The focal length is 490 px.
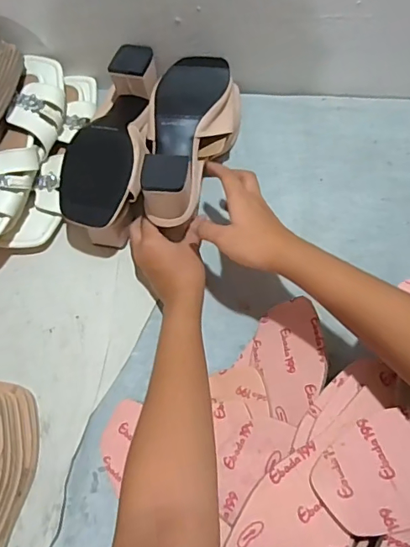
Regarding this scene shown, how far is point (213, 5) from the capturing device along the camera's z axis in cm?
53.0

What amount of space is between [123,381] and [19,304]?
0.509 feet

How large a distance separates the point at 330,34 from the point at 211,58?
149 mm

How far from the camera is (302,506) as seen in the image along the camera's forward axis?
42.0cm

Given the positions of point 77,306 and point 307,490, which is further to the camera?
point 77,306

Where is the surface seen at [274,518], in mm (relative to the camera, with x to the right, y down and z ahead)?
(59, 203, 422)

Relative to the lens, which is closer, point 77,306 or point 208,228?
point 208,228

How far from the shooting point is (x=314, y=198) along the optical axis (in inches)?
23.78

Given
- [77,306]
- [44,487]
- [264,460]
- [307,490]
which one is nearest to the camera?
[307,490]

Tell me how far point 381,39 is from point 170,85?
256mm

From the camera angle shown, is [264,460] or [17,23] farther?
[17,23]

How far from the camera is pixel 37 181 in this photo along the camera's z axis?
593 mm

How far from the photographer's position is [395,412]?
1.332ft

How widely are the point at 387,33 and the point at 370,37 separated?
0.063 ft

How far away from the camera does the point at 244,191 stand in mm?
463

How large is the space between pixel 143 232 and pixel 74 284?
0.112m

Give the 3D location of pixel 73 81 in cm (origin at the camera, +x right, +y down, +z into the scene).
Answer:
(-17.7, -26.1, 64.3)

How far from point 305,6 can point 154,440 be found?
47.2 centimetres

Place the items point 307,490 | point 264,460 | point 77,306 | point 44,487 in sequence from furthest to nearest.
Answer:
point 77,306
point 44,487
point 264,460
point 307,490

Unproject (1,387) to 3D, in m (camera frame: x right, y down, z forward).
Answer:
(-0.205, 0.113, 0.506)

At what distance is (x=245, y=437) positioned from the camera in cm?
47.6

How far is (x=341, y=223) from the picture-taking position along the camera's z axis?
59.5 cm

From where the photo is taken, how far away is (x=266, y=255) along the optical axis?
1.415 feet
